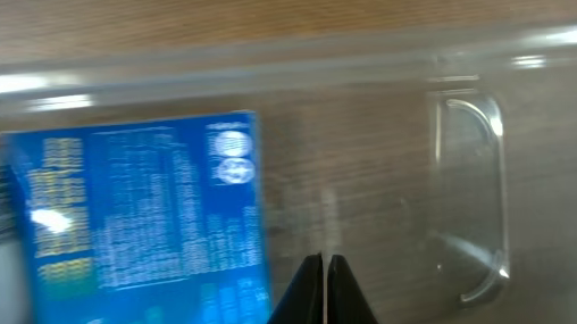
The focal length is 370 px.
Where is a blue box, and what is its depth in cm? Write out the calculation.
Location: (138, 192)
Opposite edges: (25, 248), (262, 227)
Size in pixels = √((262 - 25)² + (248 - 227)²) = 238 px
Real size ≈ 7.4 cm
Depth = focal length × real size / size in pixels = 370 × 7.4 / 238 = 11.5 cm
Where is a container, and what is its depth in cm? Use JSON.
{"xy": [473, 148], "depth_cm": 17.9}
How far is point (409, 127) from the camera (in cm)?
17.4
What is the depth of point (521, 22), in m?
0.179
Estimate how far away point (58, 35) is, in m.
0.150
